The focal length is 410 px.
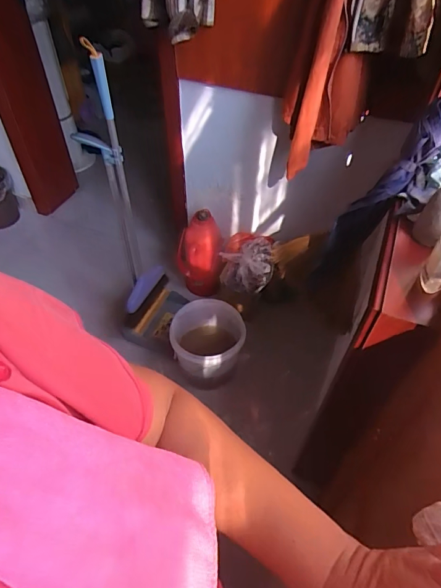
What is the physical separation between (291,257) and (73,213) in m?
1.275

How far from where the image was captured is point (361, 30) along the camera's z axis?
0.880 m

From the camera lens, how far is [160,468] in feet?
0.916

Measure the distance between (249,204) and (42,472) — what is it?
1.434 m

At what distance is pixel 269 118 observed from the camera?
4.145ft

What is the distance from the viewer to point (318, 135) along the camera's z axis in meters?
1.077

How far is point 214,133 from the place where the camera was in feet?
4.555

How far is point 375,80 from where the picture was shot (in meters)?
0.960

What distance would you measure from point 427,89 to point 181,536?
1.078 m

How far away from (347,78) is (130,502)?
1032 mm

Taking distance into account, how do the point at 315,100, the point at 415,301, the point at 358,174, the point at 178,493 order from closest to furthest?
the point at 178,493 < the point at 415,301 < the point at 315,100 < the point at 358,174

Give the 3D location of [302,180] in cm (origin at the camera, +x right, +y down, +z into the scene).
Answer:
(28.3, -39.2, 141.3)

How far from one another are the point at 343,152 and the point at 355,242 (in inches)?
15.77

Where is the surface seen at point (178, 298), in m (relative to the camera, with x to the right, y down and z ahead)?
(-0.177, 0.017, 1.704)

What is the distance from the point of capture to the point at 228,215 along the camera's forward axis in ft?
5.438

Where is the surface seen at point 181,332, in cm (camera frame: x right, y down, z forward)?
(-14.4, 14.2, 149.7)

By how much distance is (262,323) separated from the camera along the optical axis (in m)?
1.670

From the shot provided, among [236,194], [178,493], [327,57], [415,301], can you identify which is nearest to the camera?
[178,493]

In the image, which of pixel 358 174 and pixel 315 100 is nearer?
pixel 315 100

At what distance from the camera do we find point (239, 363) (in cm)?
171.4

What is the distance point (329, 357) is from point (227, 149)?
2.726 ft

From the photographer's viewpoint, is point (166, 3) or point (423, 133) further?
point (166, 3)

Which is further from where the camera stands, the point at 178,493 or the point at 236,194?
the point at 236,194
